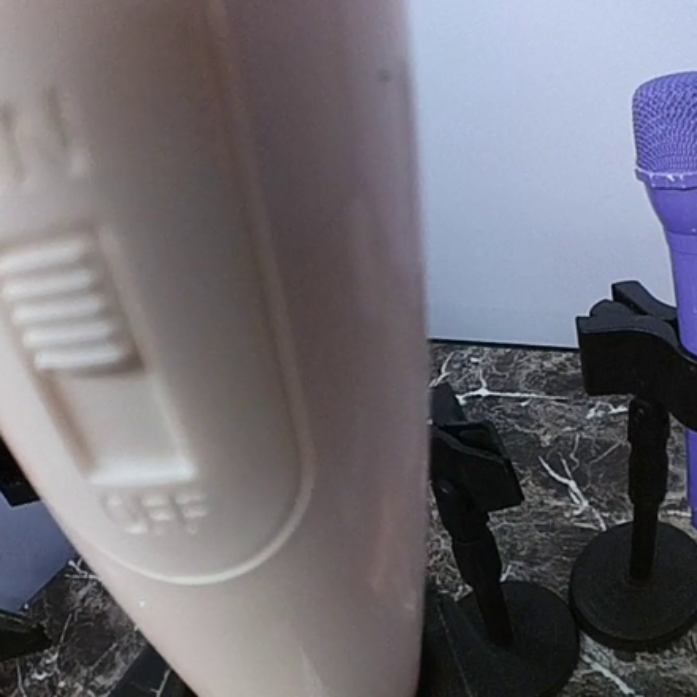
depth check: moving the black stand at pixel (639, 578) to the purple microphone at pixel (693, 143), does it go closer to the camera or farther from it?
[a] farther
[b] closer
[b]
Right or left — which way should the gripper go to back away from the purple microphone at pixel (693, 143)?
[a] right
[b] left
[b]
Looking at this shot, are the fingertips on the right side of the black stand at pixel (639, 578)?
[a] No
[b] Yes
[a]
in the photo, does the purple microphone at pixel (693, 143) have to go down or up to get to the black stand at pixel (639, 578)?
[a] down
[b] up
[a]
